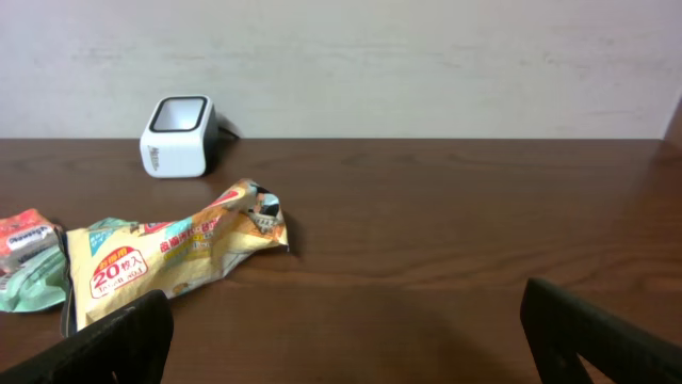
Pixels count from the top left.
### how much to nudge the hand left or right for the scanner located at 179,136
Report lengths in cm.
21.6 cm left

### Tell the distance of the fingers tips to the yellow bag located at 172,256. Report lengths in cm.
about 22.7 cm

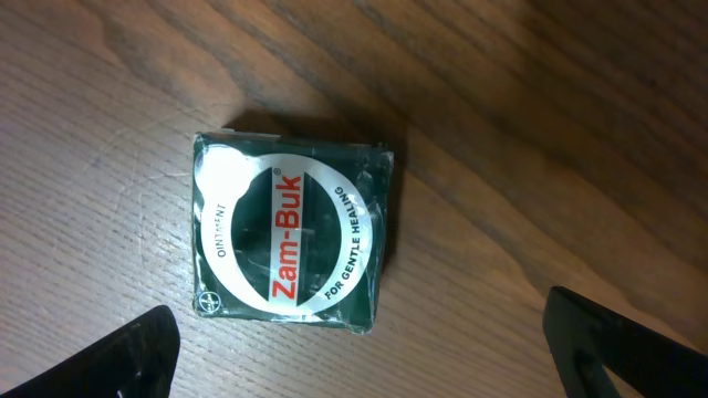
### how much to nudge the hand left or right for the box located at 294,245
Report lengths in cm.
1.8 cm left

